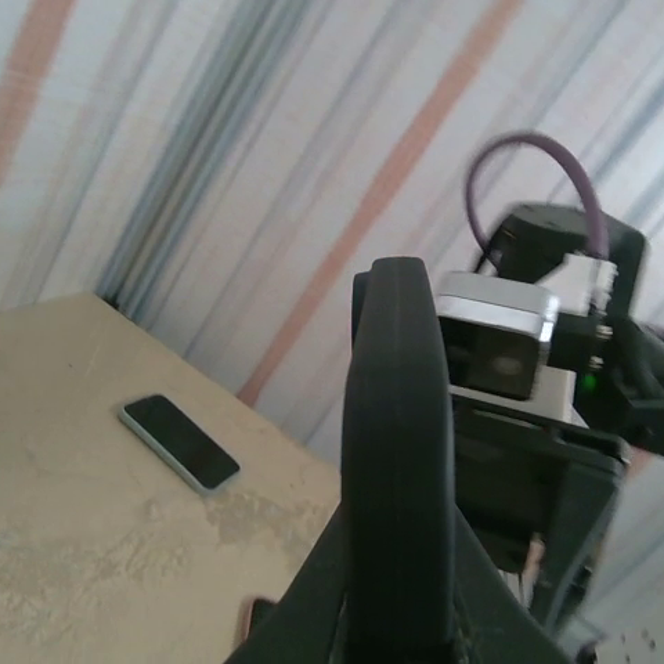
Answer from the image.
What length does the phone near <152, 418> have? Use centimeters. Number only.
14.6
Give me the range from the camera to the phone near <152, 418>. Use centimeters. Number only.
64.0
